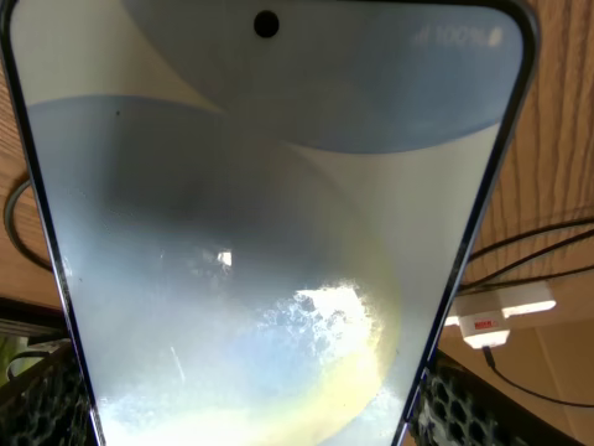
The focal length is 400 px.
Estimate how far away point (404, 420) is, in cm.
9.0
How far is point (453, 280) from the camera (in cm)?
7.5
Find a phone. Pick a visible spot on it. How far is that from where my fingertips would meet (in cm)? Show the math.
Where the fingertips would meet: at (254, 366), depth ≈ 9.5 cm
Phone: at (264, 136), depth ≈ 6.5 cm
Ahead = object depth − fingertip depth = 6.5 − 9.5 = -3.0 cm
Right of the fingertips ≈ 0.2 cm
Down from the fingertips ≈ -4.8 cm
Straight-line distance = √(ahead² + right² + down²) = √((-3.0)² + 0.2² + (-4.8)²) = 5.7 cm
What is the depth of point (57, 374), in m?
0.077
